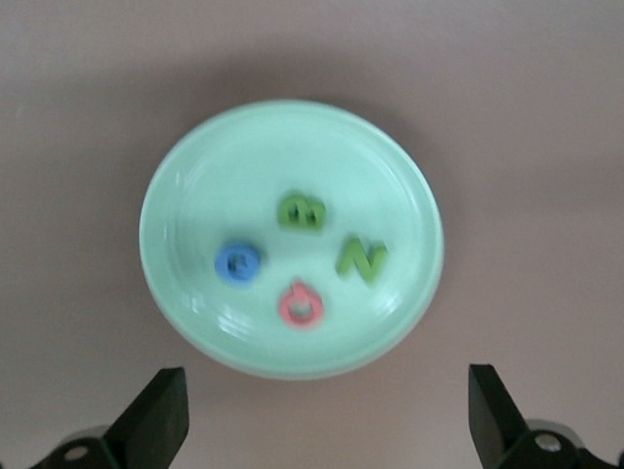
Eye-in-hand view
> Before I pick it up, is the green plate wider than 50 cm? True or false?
False
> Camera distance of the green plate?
Somewhere near 33.7 cm.
